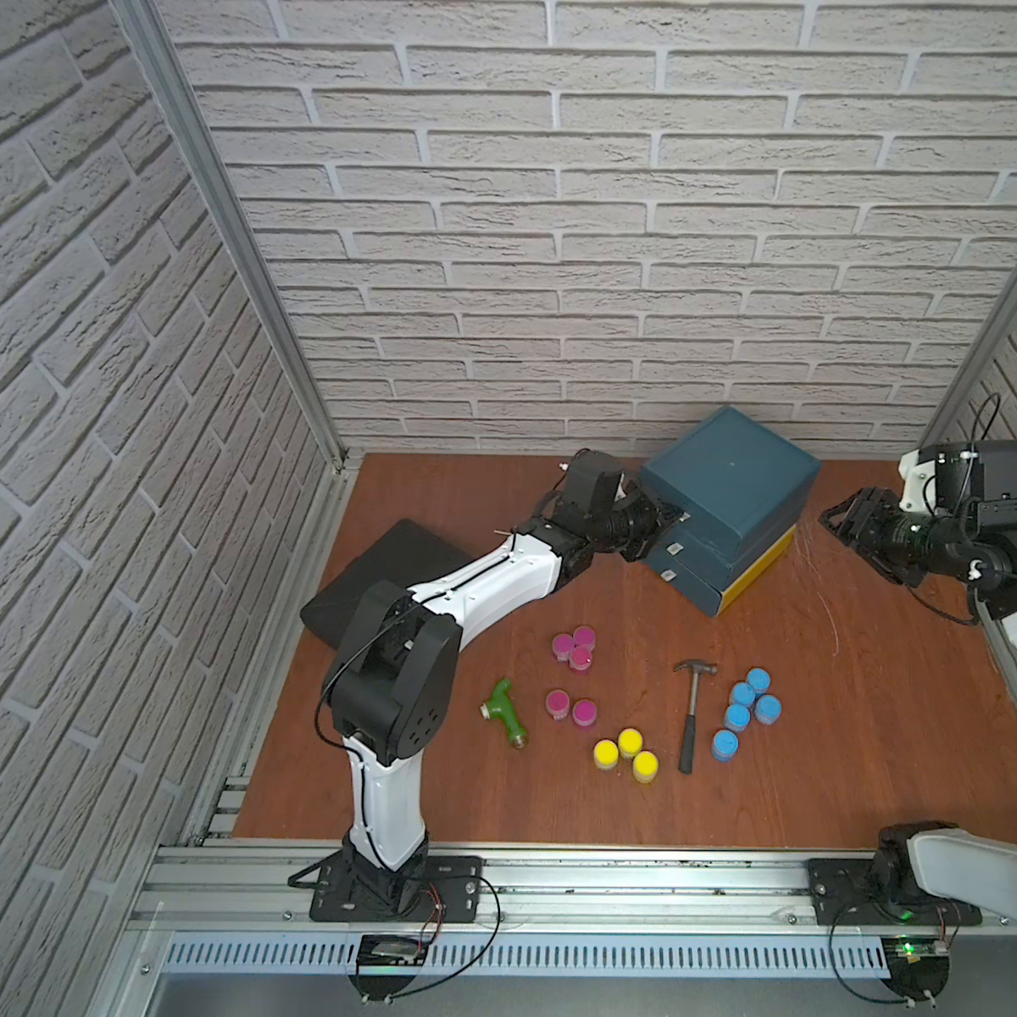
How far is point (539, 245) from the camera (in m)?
0.934
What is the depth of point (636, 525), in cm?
79.1
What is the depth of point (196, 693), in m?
0.847
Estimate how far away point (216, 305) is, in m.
0.882
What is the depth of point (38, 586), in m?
0.598
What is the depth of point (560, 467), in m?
0.712
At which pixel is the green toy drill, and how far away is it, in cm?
(500, 707), 88.8 cm
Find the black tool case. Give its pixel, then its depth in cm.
(370, 564), 101.3 cm
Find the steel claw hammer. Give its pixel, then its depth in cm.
(696, 667), 93.4 cm
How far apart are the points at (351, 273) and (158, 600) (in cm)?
55.6
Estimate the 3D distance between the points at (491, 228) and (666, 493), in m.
0.475
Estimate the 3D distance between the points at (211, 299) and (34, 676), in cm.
53.4
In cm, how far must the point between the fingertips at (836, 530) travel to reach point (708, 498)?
19.3
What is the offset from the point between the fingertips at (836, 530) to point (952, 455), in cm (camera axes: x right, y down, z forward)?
2.7, -7.0, -19.2
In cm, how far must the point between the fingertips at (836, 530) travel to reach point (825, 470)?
22.0
